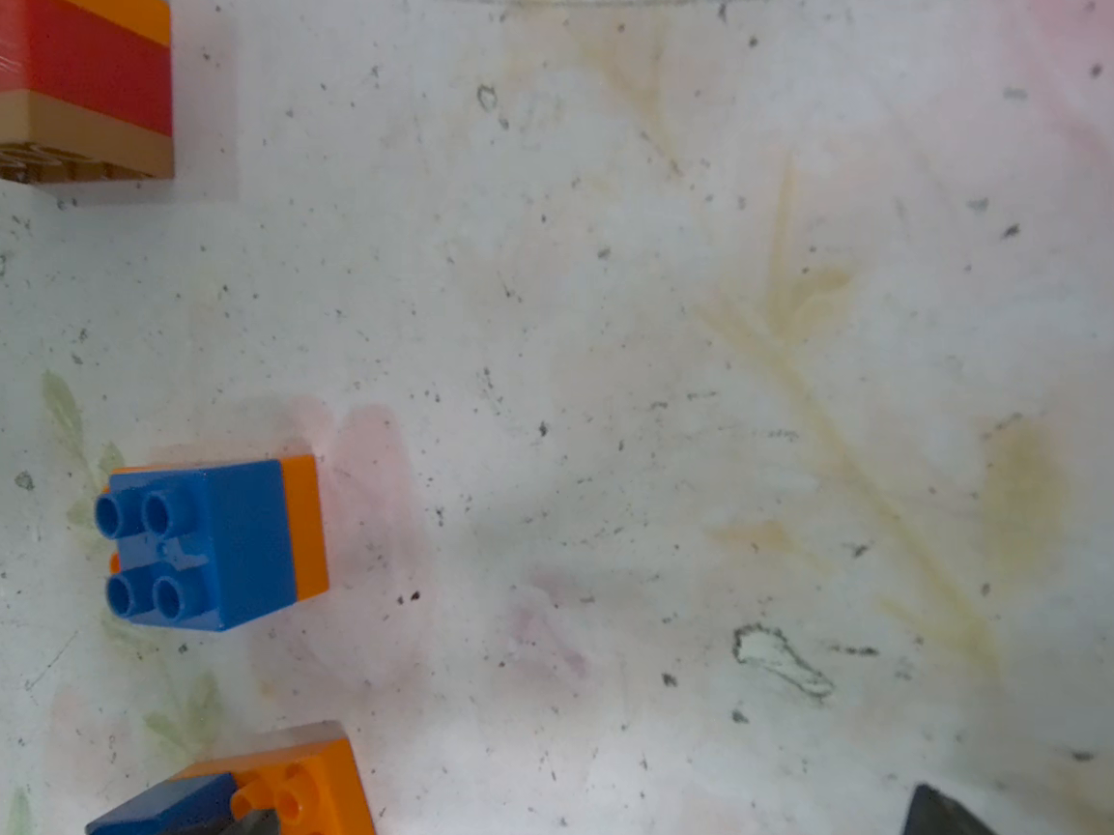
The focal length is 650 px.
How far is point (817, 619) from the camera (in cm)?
11.4
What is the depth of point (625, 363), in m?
0.123
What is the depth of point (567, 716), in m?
0.137
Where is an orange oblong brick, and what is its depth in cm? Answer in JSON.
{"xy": [302, 778], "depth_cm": 15.5}
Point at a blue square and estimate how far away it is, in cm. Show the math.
Location: (192, 524)
Endpoints: (119, 557), (289, 537)
Size in the image = √((289 − 119)² + (557 − 537)²) = 171 px
Physical size ≈ 3.6 cm
Depth = focal length × physical size / size in the image = 650 × 3.6 / 171 = 13.7 cm
